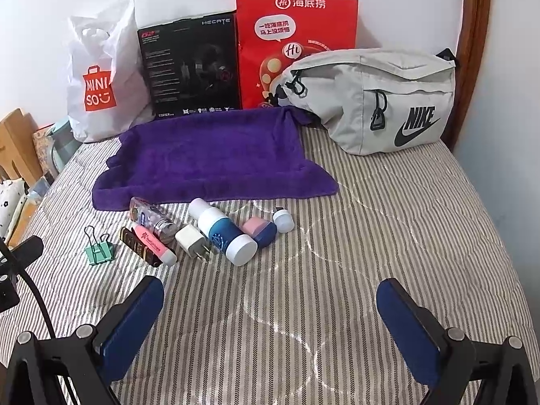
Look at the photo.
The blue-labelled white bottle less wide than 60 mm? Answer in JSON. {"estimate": true}
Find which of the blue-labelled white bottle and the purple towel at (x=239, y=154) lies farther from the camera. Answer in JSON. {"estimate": "purple towel"}
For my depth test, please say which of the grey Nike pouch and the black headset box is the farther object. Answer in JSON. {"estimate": "black headset box"}
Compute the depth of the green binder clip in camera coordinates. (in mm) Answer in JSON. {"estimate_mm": 282}
